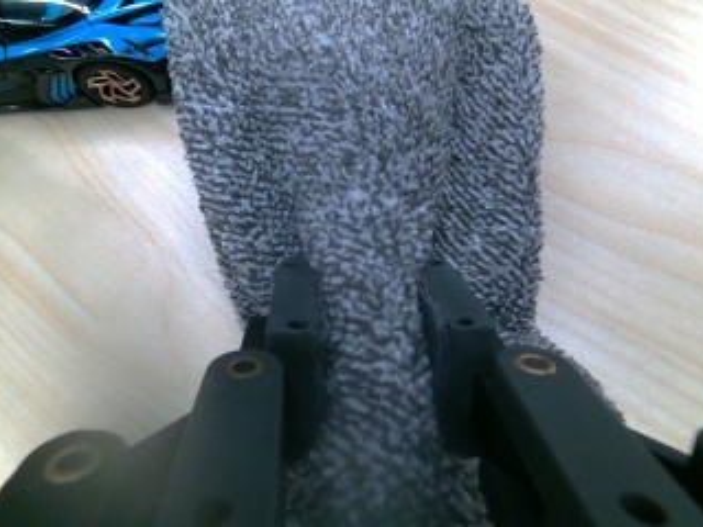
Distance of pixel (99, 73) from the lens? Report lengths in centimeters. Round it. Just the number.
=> 14
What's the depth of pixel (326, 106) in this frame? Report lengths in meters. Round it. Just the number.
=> 0.09
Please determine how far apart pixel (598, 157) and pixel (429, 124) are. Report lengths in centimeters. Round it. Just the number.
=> 8
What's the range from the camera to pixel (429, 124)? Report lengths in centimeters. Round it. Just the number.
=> 10
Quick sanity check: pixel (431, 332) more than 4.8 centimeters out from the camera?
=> Yes.
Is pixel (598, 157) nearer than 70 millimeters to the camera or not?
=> No.
